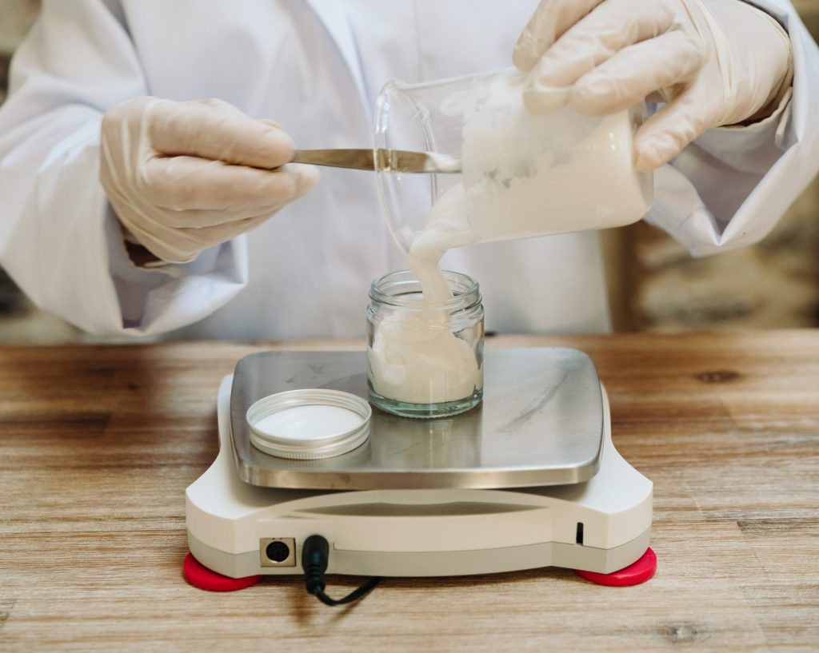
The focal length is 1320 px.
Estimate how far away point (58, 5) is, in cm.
79.7
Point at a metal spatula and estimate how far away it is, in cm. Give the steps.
Location: (383, 161)
Opposite edges: (293, 156), (461, 164)
Apparent span = √((461 − 293)² + (164 − 156)²) = 168 px
Actual span ≈ 7.5 cm
Depth = focal length × actual span ÷ apparent span = 1320 × 7.5 ÷ 168 = 58.9 cm
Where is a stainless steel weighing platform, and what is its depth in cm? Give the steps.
Location: (437, 450)
Opposite edges: (233, 427), (601, 424)
Apparent span = √((601 − 233)² + (427 − 424)²) = 368 px
Actual span ≈ 17.0 cm
Depth = focal length × actual span ÷ apparent span = 1320 × 17.0 ÷ 368 = 61.0 cm
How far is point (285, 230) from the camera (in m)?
0.833
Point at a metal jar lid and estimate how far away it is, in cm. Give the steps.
Location: (308, 423)
Opposite edges: (247, 424), (369, 421)
Apparent span = √((369 − 247)² + (424 − 421)²) = 122 px
Actual span ≈ 5.6 cm
Depth = focal length × actual span ÷ apparent span = 1320 × 5.6 ÷ 122 = 60.6 cm
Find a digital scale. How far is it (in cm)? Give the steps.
Location: (429, 479)
Opposite edges: (189, 486), (648, 479)
Apparent span = √((648 − 189)² + (486 − 479)²) = 459 px
Actual span ≈ 20.2 cm
Depth = focal length × actual span ÷ apparent span = 1320 × 20.2 ÷ 459 = 58.1 cm
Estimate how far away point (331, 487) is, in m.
0.571
